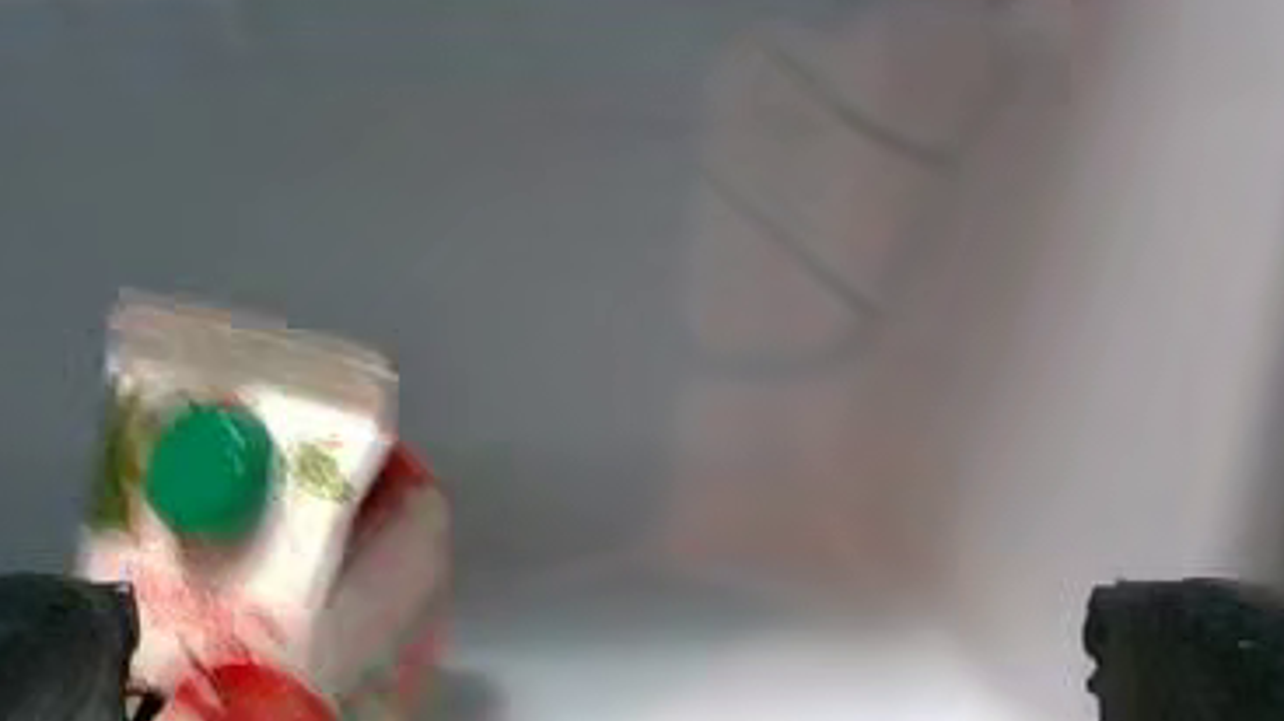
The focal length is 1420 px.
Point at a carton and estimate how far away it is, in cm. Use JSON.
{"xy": [267, 516], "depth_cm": 29.9}
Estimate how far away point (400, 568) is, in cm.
33.4
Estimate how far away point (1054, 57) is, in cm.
32.2
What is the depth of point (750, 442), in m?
0.465
